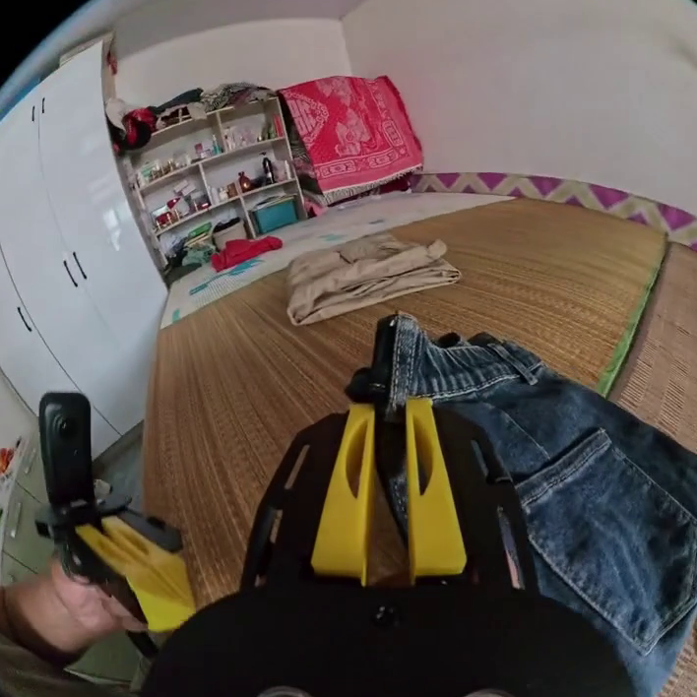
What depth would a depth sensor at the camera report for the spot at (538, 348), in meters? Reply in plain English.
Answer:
Along the camera's viewing axis, the spot at (538, 348) is 0.42 meters out.
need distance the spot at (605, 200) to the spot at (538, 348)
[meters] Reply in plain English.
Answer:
In the real scene, the spot at (605, 200) and the spot at (538, 348) are separated by 1.93 meters, point to point.
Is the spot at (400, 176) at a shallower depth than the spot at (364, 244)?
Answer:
nope
